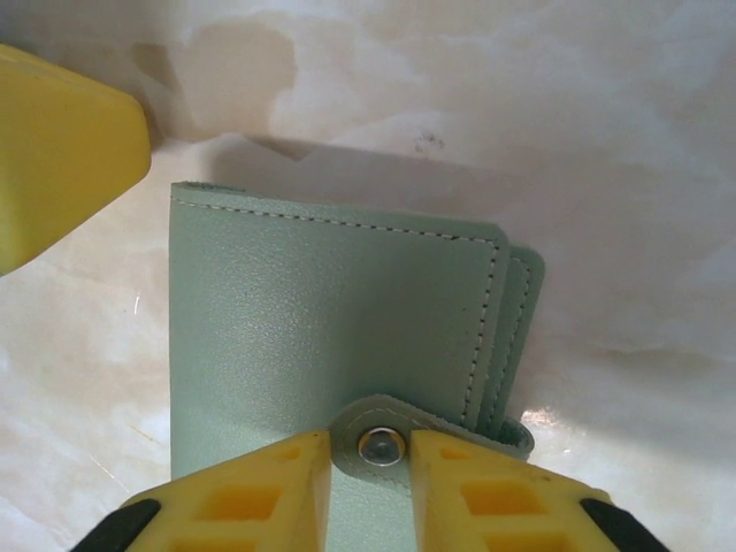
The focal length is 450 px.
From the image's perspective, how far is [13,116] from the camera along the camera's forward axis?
2.70 inches

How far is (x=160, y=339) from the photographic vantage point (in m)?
0.124

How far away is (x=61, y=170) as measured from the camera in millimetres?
79

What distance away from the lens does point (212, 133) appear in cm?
10.4

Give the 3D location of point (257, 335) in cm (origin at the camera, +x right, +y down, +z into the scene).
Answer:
(-2.3, 1.1, 9.3)

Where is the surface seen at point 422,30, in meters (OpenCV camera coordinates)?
(0.011, -0.049, 0.088)

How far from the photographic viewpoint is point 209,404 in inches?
3.96

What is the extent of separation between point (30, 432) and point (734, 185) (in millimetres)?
201

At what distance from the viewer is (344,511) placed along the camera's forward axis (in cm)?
10.2

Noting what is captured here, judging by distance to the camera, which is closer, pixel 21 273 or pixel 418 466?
pixel 418 466

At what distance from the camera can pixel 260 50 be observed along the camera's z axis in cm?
9.6

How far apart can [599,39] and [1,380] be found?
7.34 inches

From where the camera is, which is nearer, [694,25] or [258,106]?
[694,25]

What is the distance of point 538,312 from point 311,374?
0.167 feet

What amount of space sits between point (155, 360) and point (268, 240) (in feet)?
0.207

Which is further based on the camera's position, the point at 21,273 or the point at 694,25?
the point at 21,273

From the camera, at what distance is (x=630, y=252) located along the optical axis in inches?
3.58

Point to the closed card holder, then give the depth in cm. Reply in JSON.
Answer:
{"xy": [335, 311], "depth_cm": 8.9}
